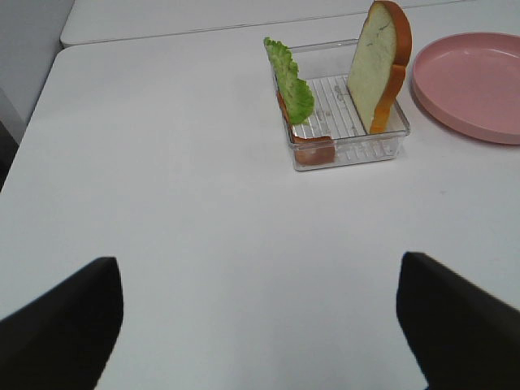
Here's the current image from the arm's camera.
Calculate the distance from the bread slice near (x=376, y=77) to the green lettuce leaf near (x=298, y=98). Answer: approximately 10.4 centimetres
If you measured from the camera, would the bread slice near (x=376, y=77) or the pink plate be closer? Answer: the bread slice
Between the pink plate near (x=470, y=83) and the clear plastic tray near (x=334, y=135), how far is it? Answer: approximately 20.8 centimetres
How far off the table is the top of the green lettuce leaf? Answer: approximately 7.2 centimetres
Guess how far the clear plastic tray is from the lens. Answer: approximately 50.5 centimetres
